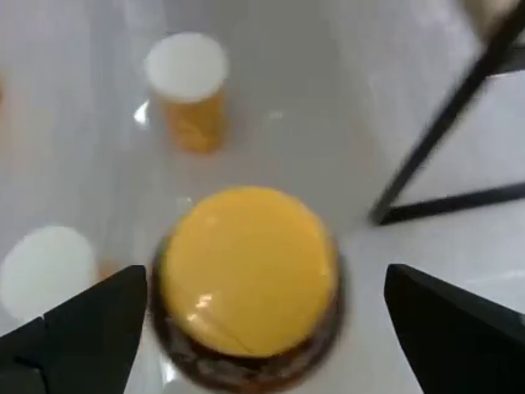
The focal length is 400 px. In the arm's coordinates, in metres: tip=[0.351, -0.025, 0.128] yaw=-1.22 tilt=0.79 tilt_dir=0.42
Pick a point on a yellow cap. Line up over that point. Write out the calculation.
Yellow cap: pixel (247, 285)
Where the gripper would land: (275, 291)
Gap right in the image ≈ -0.008 m
Gap up in the image ≈ 0.002 m
Image right, in the arm's axes = (cos(yaw), sin(yaw)) = (cos(-1.22), sin(-1.22)) = (0.344, -0.939)
Image up, in the arm's axes = (-sin(yaw), cos(yaw)) = (0.939, 0.344)
Move = gap right × image right + gap up × image up = -0.008 × (0.344, -0.939) + 0.002 × (0.939, 0.344) = (-0.001, 0.008) m
Goal = tip + move = (0.351, -0.025) + (-0.001, 0.008) = (0.350, -0.017) m
Length of the move = √((-0.001)² + 0.008²) = 0.008 m
Lined up before the move (within 0.02 m)? 0.008 < 0.02, so yes
